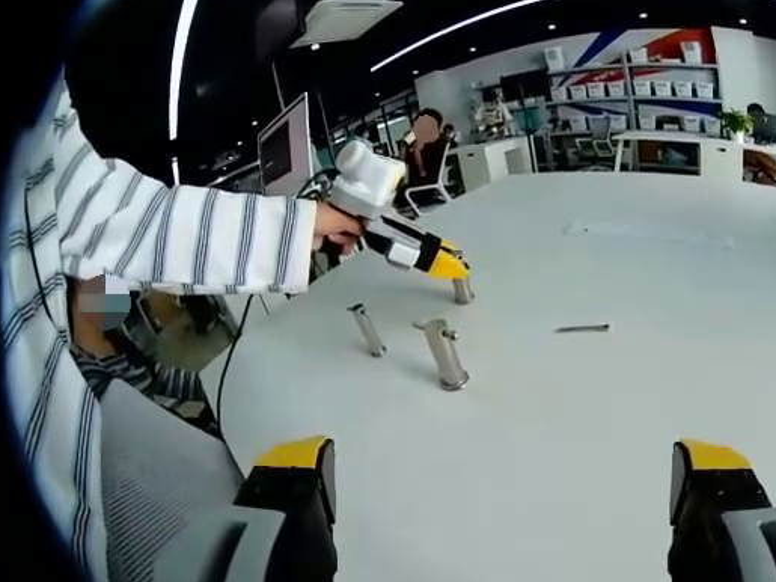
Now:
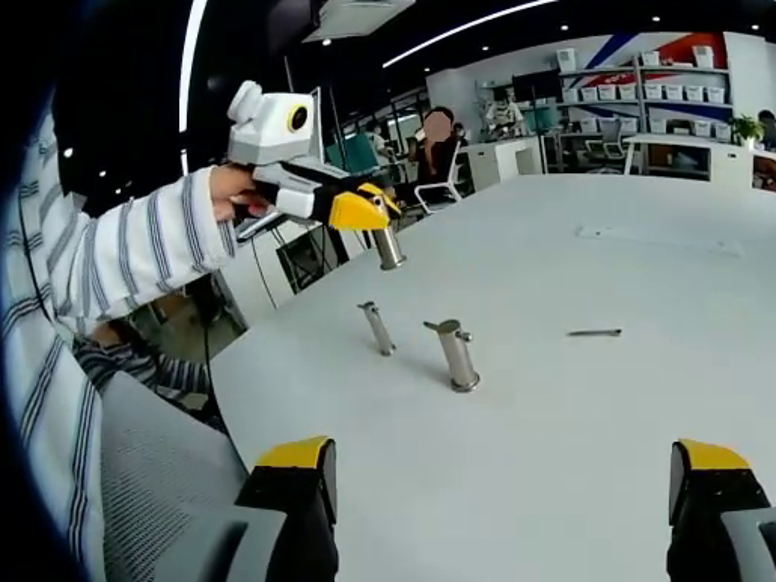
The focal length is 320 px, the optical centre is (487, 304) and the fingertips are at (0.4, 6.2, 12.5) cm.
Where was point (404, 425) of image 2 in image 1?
[395, 425]
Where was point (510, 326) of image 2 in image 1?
[498, 324]
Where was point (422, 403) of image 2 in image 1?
[413, 402]
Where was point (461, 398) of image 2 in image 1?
[452, 397]
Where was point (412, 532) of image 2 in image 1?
[405, 531]
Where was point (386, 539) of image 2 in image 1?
[380, 537]
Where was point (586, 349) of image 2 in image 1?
[576, 345]
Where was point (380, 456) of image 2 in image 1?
[373, 455]
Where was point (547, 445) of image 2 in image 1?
[537, 441]
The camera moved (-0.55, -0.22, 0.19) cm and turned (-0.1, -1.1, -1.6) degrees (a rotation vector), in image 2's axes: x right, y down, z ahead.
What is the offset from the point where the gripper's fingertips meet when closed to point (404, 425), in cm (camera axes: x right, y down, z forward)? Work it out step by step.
Match in image 1: (395, 425)
Lens distortion: small
With the camera's turn undone = (395, 425) rotated by (0.1, 1.1, 1.6) degrees = (398, 421)
Disparity in x = 398 - 404 = -6 px, too small to triangulate
Depth by eye ≈ 24.9 cm
Right of the camera ≈ -7.0 cm
Down from the camera ≈ 10.2 cm
From the fingertips = (right, down, depth) - fingertips = (-7.0, 10.2, 24.9) - (0.4, 6.2, 12.5) = (-7.4, 4.0, 12.4) cm
Between the fingers? no
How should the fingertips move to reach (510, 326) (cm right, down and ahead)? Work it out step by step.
Match in image 1: (498, 324)
Lens distortion: small
With the camera's turn undone = (498, 324) rotated by (0.1, 1.1, 1.6) degrees = (504, 324)
Disparity in x = 504 - 510 = -6 px, too small to triangulate
Depth by eye ≈ 34.4 cm
Right of the camera = (x - centre x) * depth / focal length = (510 - 487) * 34.4 / 320 = 2.5 cm
Down from the camera = (y - centre y) * depth / focal length = (326 - 304) * 34.4 / 320 = 2.4 cm
From the fingertips = (right, down, depth) - fingertips = (2.5, 2.4, 34.4) - (0.4, 6.2, 12.5) = (2.1, -3.8, 21.9) cm
Between the fingers? no
